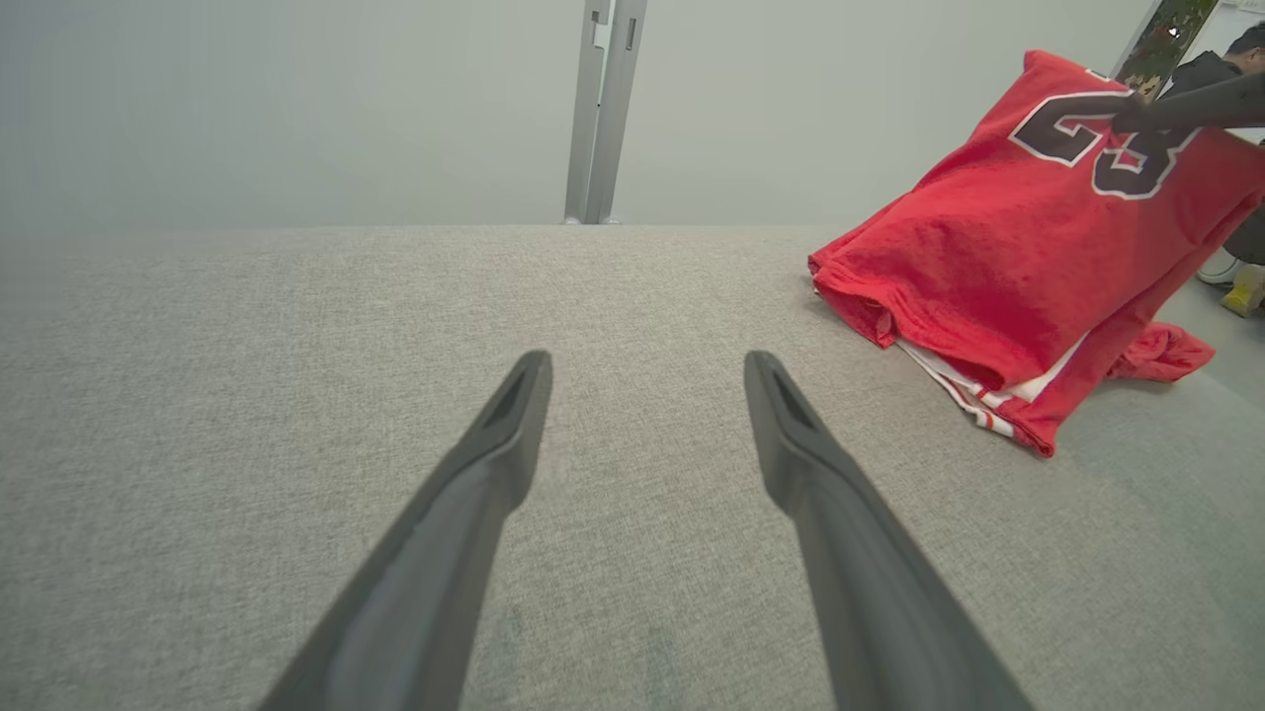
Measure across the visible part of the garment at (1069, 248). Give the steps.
Physical size ~ 14.6 cm
Endpoints: (953, 153), (1152, 316)
Size in pixels = sqrt((1152 - 953)**2 + (316 - 153)**2) = 257 px
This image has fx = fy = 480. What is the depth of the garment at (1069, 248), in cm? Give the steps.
Distance = focal length * physical size / size in pixels = 480 * 14.6 / 257 = 27.3 cm
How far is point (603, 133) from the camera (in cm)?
64.4
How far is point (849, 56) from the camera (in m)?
0.708
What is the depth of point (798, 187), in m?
0.824
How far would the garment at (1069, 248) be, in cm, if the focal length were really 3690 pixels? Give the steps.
Distance = focal length * physical size / size in pixels = 3690 * 14.6 / 257 = 209.6 cm
